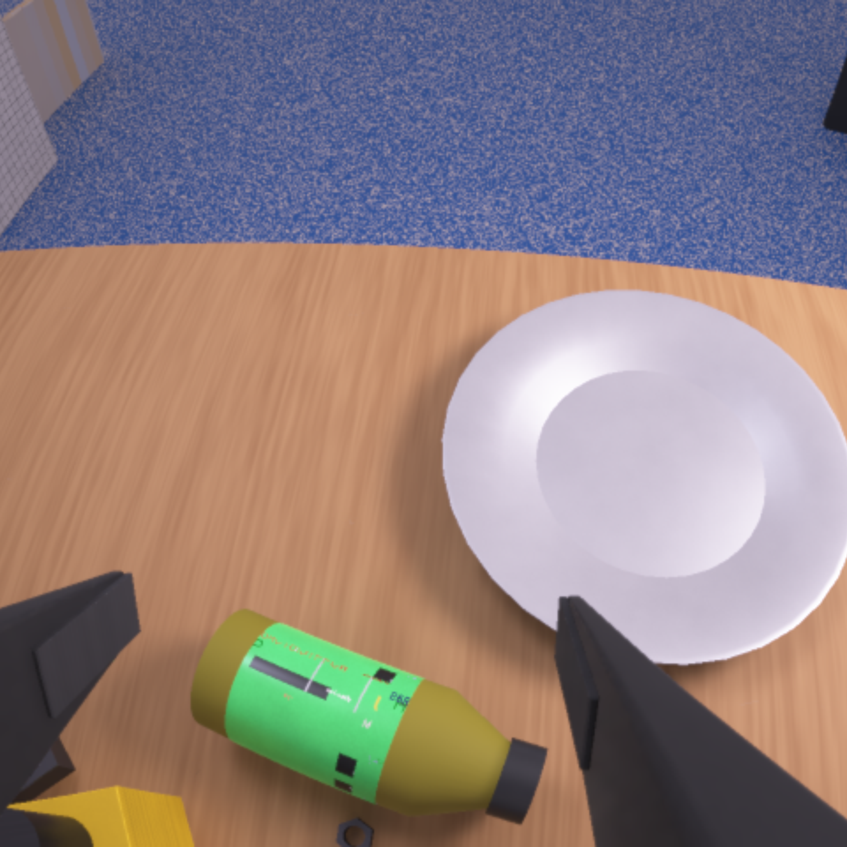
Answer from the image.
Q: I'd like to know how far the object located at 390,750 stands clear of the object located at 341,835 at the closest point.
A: 0.5 inches
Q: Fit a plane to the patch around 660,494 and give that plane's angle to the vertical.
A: 90°
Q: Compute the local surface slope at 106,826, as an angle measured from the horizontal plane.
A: 0°
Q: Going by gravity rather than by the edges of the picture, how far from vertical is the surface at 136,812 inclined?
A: 0°
